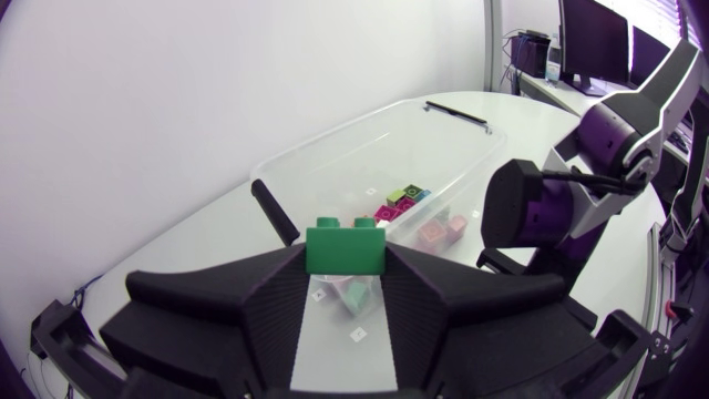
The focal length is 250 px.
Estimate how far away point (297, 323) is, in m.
0.081
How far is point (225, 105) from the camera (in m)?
0.507
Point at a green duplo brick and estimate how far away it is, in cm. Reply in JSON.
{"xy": [343, 249], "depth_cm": 9.4}
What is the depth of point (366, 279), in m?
0.241
